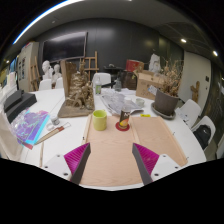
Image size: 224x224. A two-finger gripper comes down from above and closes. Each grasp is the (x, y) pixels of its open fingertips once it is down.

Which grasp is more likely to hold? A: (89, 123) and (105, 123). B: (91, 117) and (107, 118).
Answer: B

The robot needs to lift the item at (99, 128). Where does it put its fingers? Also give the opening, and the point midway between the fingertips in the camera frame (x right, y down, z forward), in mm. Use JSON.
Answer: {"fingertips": [[91, 118], [107, 117]], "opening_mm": 90, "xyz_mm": [-72, 36, 488]}

